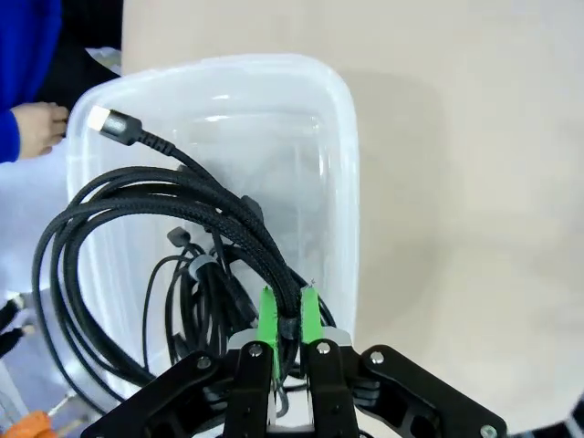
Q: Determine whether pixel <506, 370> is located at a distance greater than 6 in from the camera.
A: yes
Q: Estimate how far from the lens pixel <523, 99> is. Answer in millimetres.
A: I'd say 242 mm.
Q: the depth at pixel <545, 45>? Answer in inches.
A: It's about 8.7 in away.
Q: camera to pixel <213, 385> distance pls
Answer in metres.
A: Somewhere near 0.094 m.
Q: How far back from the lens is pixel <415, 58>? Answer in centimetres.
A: Pixel <415, 58> sits about 25.4 cm away.
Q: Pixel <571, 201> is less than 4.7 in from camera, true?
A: no
